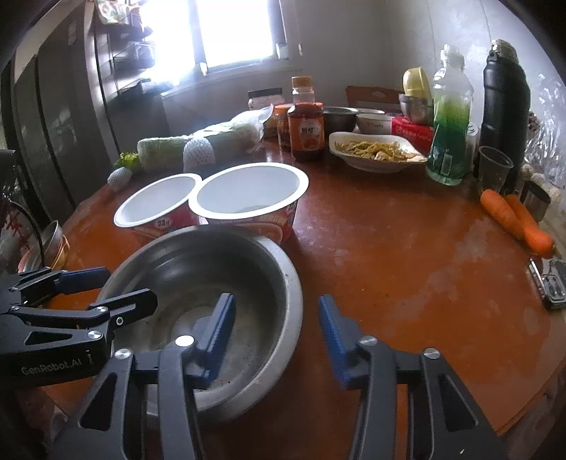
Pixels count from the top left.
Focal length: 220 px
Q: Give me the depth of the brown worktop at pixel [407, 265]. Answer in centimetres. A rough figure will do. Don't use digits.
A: Seventeen centimetres
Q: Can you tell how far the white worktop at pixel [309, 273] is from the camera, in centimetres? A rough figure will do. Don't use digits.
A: Not in this picture
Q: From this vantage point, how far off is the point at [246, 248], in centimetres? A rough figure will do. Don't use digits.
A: Fifteen centimetres
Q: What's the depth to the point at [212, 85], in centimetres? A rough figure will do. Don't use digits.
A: One hundred eight centimetres
